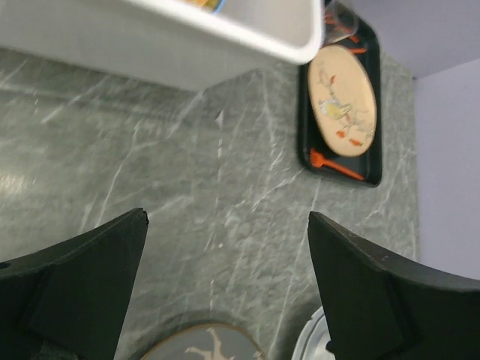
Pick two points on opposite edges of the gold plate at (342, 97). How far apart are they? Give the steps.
Actual span: about 20.0 cm
Opposite edges: (327, 47), (359, 154)
Apparent span = sqrt((359 - 327)^2 + (154 - 47)^2) = 112 px
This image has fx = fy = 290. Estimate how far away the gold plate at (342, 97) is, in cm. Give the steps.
Depth = focal length * actual span / apparent span = 290 * 20.0 / 112 = 51.8 cm
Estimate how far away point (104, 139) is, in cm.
29.6
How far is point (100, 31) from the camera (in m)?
0.208
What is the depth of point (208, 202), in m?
0.364
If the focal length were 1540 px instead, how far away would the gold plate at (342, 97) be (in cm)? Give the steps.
Depth = focal length * actual span / apparent span = 1540 * 20.0 / 112 = 275.0 cm
